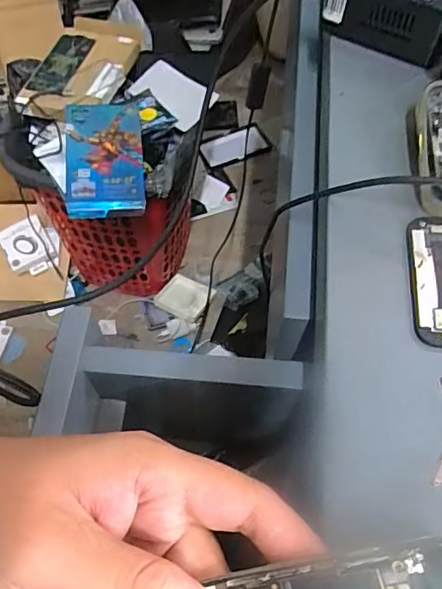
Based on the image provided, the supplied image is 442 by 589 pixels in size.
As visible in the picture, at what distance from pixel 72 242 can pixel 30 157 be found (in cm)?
17.8

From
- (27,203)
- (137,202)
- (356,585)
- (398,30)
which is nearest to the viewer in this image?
(356,585)

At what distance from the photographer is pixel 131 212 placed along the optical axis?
0.746 metres

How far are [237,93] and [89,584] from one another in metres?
1.533

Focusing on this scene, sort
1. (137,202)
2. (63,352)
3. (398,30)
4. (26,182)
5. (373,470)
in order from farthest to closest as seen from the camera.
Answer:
(26,182), (137,202), (398,30), (63,352), (373,470)

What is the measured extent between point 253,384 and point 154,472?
0.118 metres

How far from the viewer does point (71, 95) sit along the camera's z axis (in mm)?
874

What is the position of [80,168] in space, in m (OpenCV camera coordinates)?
(-0.210, -0.180, 0.753)

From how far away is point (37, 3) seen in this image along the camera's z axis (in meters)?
1.088

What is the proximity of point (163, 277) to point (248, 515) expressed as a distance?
93.0cm

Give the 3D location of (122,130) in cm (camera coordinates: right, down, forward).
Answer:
(-15.6, -24.6, 80.3)

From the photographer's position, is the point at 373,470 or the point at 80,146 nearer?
the point at 373,470

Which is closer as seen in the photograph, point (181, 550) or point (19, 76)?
point (181, 550)

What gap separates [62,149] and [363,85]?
60.1 cm

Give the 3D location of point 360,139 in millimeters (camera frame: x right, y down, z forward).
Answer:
(81, -89, 321)

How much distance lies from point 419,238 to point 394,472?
0.121 metres

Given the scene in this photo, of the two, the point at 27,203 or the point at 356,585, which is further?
the point at 27,203

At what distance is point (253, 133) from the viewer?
1359mm

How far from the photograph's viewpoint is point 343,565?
5.95 inches

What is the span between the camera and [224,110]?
1418mm

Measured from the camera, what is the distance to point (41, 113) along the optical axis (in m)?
0.869

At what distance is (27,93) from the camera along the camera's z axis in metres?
0.870

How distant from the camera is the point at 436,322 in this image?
0.767ft
